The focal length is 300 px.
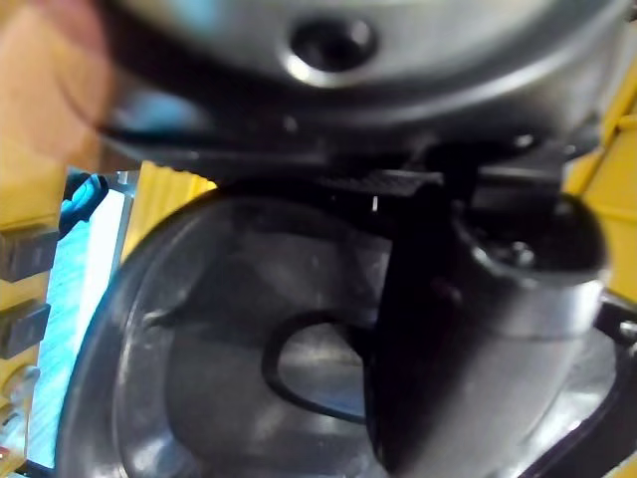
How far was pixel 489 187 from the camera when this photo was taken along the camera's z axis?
5.3cm

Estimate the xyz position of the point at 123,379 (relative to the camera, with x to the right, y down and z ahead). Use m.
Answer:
(-0.061, 0.037, 0.086)

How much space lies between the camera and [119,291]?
8.1 cm

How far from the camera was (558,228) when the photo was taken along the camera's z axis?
54mm

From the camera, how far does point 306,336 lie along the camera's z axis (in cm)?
9.8

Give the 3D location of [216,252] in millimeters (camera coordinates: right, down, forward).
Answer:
(-34, -1, 88)

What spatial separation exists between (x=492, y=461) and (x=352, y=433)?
0.053m

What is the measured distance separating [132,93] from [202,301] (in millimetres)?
61

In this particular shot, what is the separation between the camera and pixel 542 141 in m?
0.051

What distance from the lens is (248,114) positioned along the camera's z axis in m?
0.047

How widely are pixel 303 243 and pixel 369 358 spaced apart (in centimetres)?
4.0

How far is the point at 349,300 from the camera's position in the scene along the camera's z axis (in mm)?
93

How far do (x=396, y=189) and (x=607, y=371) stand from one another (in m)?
0.096

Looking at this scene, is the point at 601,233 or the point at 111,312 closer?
the point at 601,233

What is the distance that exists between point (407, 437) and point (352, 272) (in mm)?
44

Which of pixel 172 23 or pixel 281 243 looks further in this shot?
pixel 281 243

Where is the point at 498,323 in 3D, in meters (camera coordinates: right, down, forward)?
(0.028, 0.012, 0.050)

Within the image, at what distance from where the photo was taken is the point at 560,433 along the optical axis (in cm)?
10.5

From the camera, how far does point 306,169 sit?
0.059m

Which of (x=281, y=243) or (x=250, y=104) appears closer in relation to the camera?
(x=250, y=104)

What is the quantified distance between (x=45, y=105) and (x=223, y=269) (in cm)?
5.3
